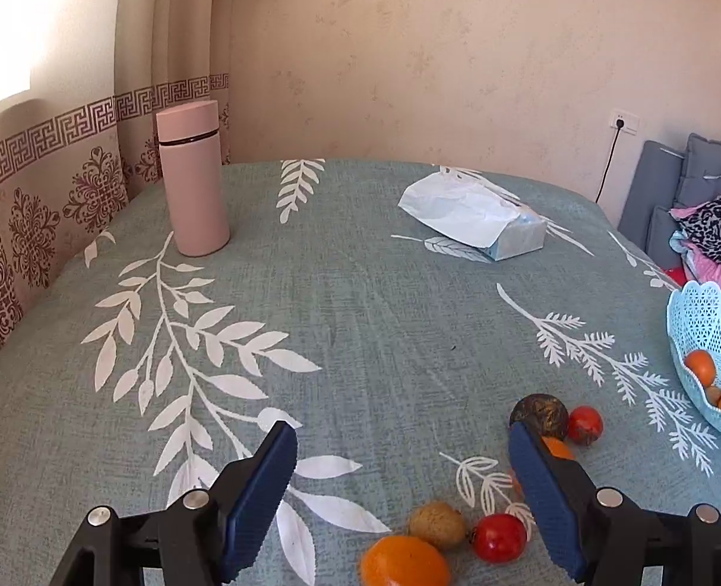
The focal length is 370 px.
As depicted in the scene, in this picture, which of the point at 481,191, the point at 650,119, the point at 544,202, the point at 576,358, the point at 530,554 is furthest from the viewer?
the point at 650,119

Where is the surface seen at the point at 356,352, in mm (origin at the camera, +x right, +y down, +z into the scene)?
(-4, 44, 270)

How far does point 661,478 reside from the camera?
168mm

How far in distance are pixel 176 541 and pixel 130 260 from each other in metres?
0.376

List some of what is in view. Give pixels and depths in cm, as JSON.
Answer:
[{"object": "tissue pack", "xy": [474, 217], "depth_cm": 36.8}, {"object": "pink flask", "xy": [192, 178], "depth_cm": 32.7}, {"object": "red tomato", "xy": [500, 538], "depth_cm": 13.9}, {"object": "dark passion fruit", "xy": [538, 416], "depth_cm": 20.1}, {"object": "light blue lattice basket", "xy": [715, 318], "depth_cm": 26.7}, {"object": "tan kiwi", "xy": [438, 526], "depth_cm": 14.6}]

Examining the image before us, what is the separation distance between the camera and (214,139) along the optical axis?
0.325m

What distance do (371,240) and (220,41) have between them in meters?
0.962

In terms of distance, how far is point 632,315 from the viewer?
32.2cm

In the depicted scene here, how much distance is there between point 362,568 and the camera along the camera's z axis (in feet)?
0.428

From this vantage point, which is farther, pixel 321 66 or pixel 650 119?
pixel 650 119

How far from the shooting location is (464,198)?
376 mm

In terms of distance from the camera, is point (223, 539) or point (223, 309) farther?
point (223, 309)

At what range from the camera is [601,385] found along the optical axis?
0.244 m

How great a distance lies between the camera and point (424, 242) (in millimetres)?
403

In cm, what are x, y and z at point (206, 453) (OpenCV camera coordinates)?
(-9.6, 9.4, 19.4)

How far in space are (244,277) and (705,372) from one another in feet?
1.452

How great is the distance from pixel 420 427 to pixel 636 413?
181 mm

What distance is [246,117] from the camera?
3.554 ft
